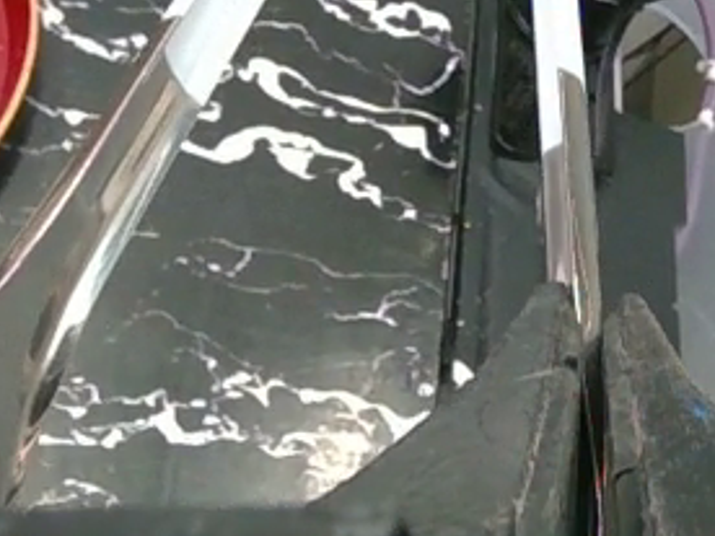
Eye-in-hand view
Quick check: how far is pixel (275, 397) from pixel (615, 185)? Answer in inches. roughly 8.7 in
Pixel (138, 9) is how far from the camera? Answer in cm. roughly 56.6 cm
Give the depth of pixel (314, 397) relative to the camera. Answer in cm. roughly 49.6 cm
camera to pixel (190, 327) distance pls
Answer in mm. roughly 498 mm
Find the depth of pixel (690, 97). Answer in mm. roughly 641 mm
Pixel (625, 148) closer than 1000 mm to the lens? yes
